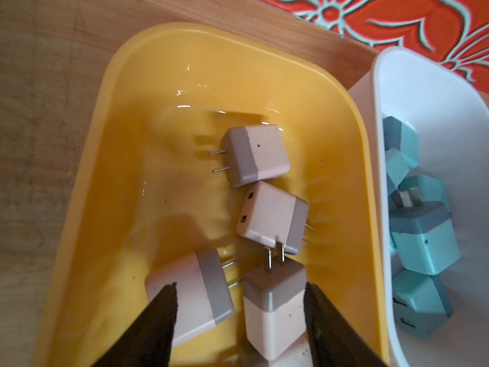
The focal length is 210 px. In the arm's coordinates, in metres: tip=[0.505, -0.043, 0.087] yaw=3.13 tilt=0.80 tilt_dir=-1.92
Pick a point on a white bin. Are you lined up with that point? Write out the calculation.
White bin: pixel (407, 88)
Going straight down, the gripper lands at: (219, 279)
Error right in the image ~ 0.196 m
Error up in the image ~ 0.167 m
Image right, in the arm's axes = (cos(yaw), sin(yaw)) = (cos(3.13), sin(3.13)) = (-1.000, 0.012)
Image up, in the arm's axes = (-sin(yaw), cos(yaw)) = (-0.012, -1.000)
Move = error right * image right + error up * image up = 0.196 * (-1.000, 0.012) + 0.167 * (-0.012, -1.000) = (-0.198, -0.165) m
Target = tip + move = (0.505, -0.043) + (-0.198, -0.165) = (0.307, -0.208) m
Length of the move = sqrt((-0.198)**2 + (-0.165)**2) = 0.258 m
Lined up (within 0.02 m)? 0.258 >= 0.02, so no
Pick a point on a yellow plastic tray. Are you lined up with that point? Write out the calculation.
Yellow plastic tray: pixel (152, 207)
Going straight down, the gripper lands at: (219, 279)
Error right in the image ~ -0.046 m
Error up in the image ~ 0.043 m
Image right, in the arm's axes = (cos(yaw), sin(yaw)) = (cos(3.13), sin(3.13)) = (-1.000, 0.012)
Image up, in the arm's axes = (-sin(yaw), cos(yaw)) = (-0.012, -1.000)
Move = error right * image right + error up * image up = -0.046 * (-1.000, 0.012) + 0.043 * (-0.012, -1.000) = (0.045, -0.044) m
Target = tip + move = (0.505, -0.043) + (0.045, -0.044) = (0.550, -0.087) m
Length of the move = sqrt(0.045**2 + (-0.044)**2) = 0.063 m
Lined up (within 0.02 m)? 0.063 >= 0.02, so no
